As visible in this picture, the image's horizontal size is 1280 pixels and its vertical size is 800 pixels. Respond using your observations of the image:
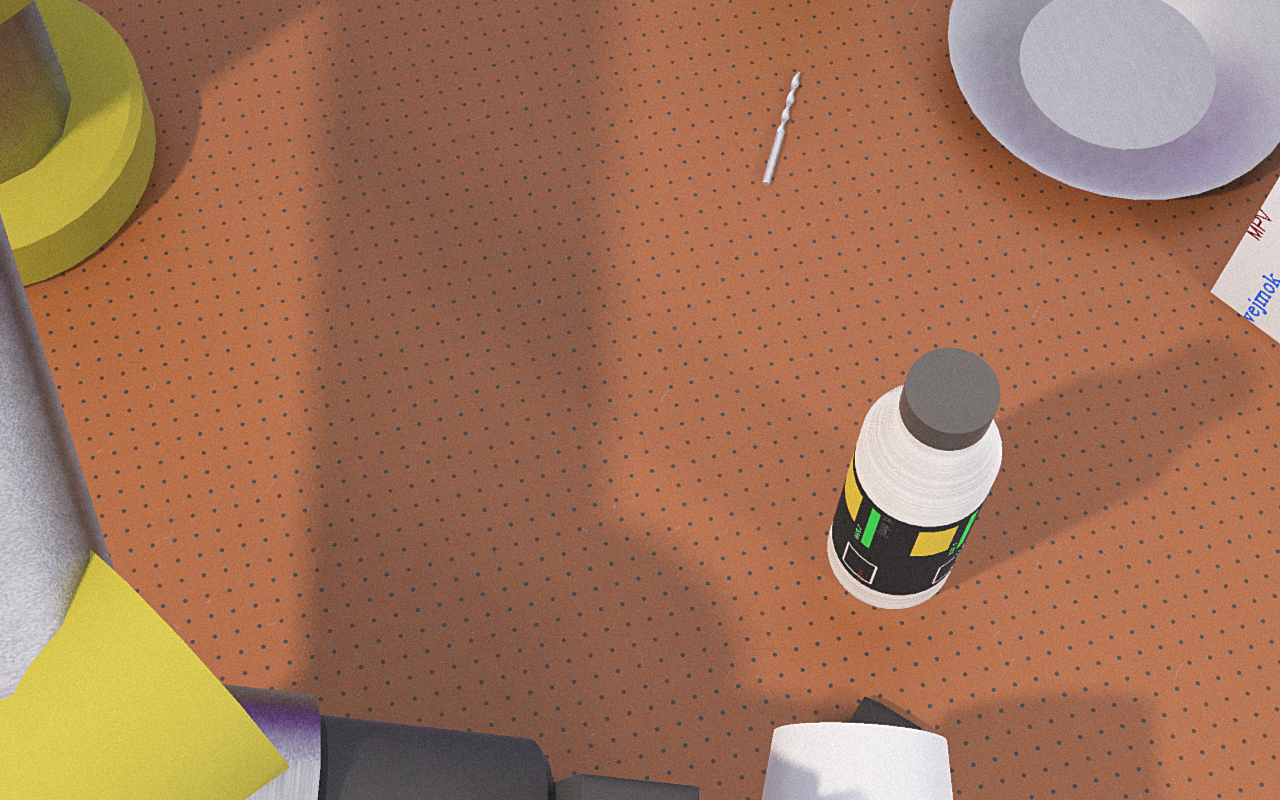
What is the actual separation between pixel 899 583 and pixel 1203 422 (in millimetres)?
152

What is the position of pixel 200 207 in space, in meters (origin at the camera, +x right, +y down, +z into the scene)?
(-0.177, -0.078, 0.796)

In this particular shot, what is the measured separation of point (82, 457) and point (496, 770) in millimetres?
274

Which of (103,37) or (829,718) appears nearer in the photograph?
(829,718)

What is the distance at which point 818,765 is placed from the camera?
1.926 feet

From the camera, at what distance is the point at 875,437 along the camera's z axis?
2.117 ft

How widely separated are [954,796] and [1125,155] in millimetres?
280

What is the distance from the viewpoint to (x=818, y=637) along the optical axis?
72.5 cm

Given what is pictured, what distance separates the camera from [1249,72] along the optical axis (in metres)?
0.827

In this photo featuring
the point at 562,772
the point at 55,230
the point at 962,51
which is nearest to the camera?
the point at 562,772

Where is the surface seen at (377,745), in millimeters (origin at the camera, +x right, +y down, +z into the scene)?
(-72, 95, 544)

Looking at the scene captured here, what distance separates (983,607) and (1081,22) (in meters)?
0.270

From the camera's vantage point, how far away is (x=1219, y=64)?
2.739ft

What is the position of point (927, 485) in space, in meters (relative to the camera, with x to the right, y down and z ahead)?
(0.093, 0.028, 0.637)

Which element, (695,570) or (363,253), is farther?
(363,253)

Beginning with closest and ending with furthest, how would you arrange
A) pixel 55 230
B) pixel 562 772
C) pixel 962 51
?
1. pixel 562 772
2. pixel 55 230
3. pixel 962 51

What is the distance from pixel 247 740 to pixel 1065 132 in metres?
0.460

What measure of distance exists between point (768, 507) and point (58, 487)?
1.002 feet

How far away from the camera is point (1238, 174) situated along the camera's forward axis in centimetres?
79.6

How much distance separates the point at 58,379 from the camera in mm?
761

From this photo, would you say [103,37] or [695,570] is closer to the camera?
[695,570]

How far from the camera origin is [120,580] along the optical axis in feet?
1.679

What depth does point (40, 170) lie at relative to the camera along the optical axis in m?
0.761
